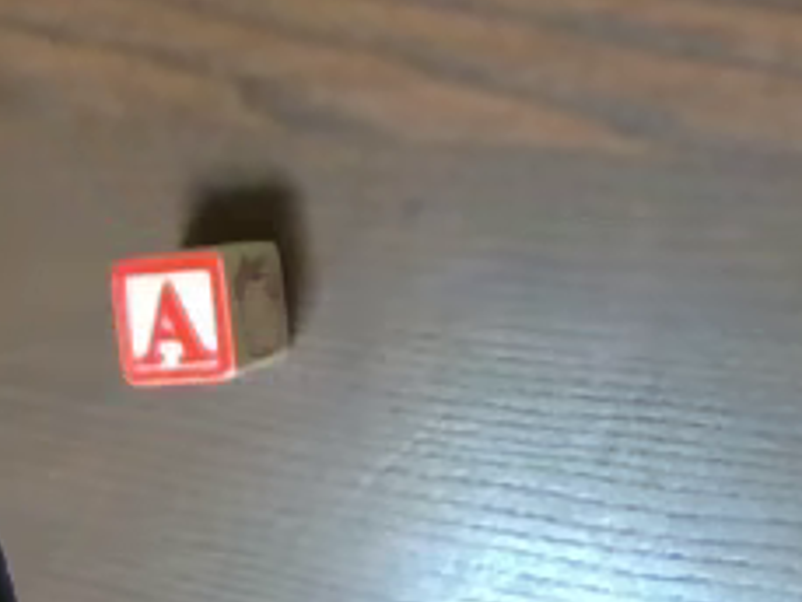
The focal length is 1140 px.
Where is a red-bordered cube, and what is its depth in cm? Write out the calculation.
Location: (173, 299)
Endpoints: (166, 255), (182, 384)
Span in pixels = √((182 − 166)² + (384 − 255)²) = 130 px
True span ≈ 3.0 cm
Distance = focal length × true span ÷ span in pixels = 1140 × 3.0 ÷ 130 = 26.3 cm
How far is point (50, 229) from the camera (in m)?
0.305
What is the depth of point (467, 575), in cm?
27.4
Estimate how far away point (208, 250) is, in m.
0.266
